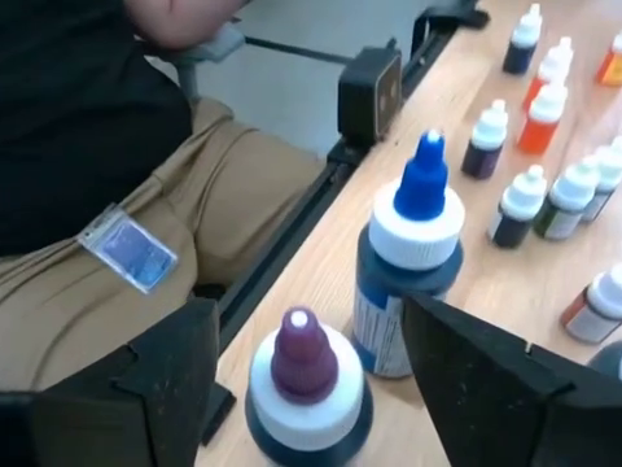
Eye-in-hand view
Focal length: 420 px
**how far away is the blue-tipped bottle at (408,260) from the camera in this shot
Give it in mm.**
about 130mm

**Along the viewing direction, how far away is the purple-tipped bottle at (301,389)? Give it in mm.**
about 89mm

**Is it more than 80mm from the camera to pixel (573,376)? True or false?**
false

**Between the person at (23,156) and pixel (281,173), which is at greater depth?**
pixel (281,173)

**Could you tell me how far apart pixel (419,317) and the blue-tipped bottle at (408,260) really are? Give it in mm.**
about 37mm

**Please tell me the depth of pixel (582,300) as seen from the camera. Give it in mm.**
about 194mm

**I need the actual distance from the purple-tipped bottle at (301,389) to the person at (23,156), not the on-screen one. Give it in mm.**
about 489mm

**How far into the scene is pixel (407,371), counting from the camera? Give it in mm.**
about 187mm

